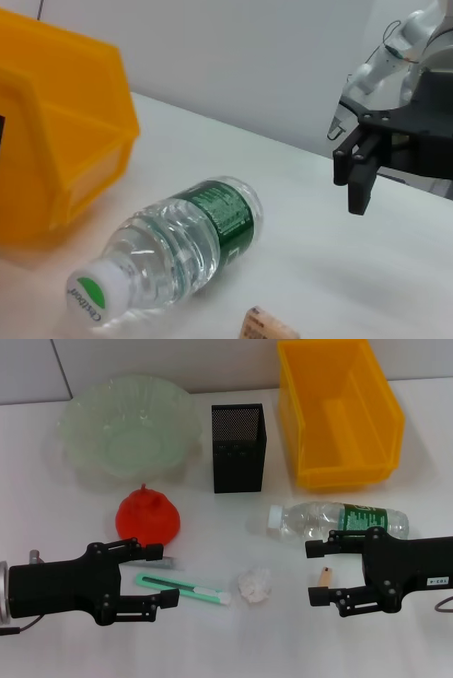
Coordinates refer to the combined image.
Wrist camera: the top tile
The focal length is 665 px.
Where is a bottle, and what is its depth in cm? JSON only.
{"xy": [175, 258], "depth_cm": 39.7}
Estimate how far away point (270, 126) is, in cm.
83.1
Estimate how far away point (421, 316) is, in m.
0.487
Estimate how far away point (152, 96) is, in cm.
85.3
